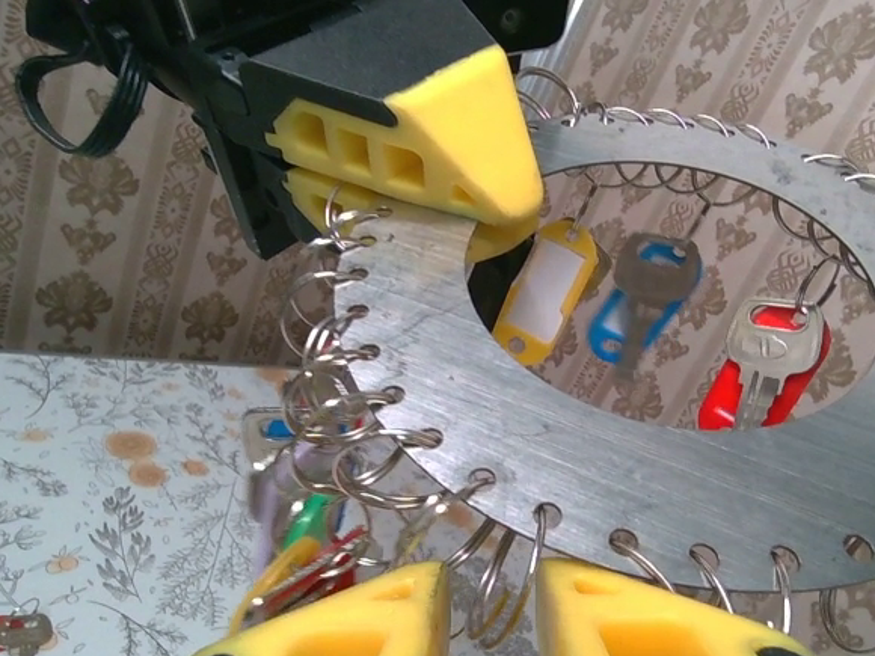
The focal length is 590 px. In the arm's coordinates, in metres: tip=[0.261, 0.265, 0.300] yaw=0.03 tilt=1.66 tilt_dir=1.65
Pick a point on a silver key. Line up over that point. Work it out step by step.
Silver key: pixel (770, 355)
Where the gripper would land: (494, 585)
Gap right in the image ~ 0.059 m
Gap up in the image ~ 0.067 m
Image right, in the arm's axes = (cos(yaw), sin(yaw)) = (cos(0.03), sin(0.03)) = (1.000, 0.030)
Image up, in the arm's axes = (-sin(yaw), cos(yaw)) = (-0.030, 1.000)
Move = gap right * image right + gap up * image up = 0.059 * (1.000, 0.030) + 0.067 * (-0.030, 1.000) = (0.057, 0.069) m
Target = tip + move = (0.261, 0.265) + (0.057, 0.069) = (0.318, 0.334) m
Length of the move = sqrt(0.057**2 + 0.069**2) = 0.089 m
Lined up before moving (within 0.02 m)? 0.089 >= 0.02, so no
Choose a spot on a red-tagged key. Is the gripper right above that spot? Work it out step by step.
Red-tagged key: pixel (715, 415)
Where the gripper would land: (494, 585)
Gap right in the image ~ 0.058 m
Gap up in the image ~ 0.072 m
Image right, in the arm's axes = (cos(yaw), sin(yaw)) = (cos(0.03), sin(0.03)) = (1.000, 0.030)
Image up, in the arm's axes = (-sin(yaw), cos(yaw)) = (-0.030, 1.000)
Move = gap right * image right + gap up * image up = 0.058 * (1.000, 0.030) + 0.072 * (-0.030, 1.000) = (0.056, 0.074) m
Target = tip + move = (0.261, 0.265) + (0.056, 0.074) = (0.317, 0.339) m
Length of the move = sqrt(0.056**2 + 0.074**2) = 0.093 m
Lined up (within 0.02 m)? 0.093 >= 0.02, so no
